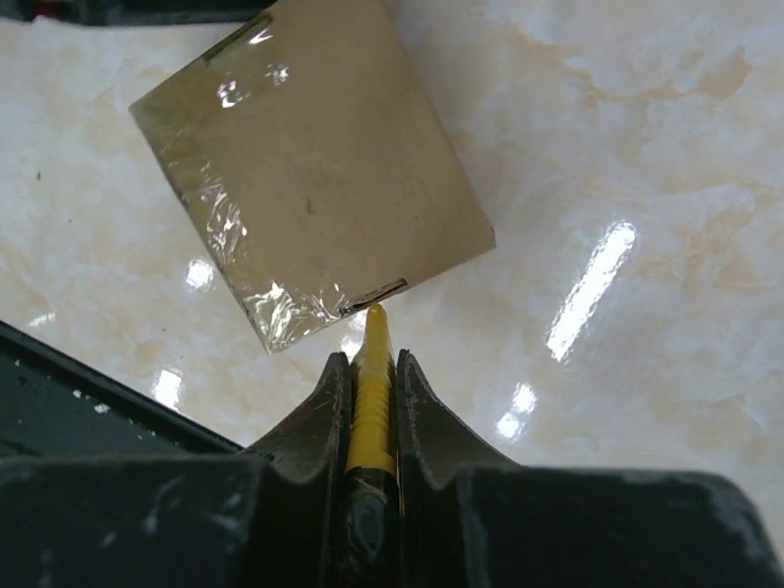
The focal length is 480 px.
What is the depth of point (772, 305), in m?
0.216
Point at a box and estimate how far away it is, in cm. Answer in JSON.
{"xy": [298, 140], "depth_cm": 17.4}
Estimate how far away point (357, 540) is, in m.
0.081
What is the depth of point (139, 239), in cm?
26.6
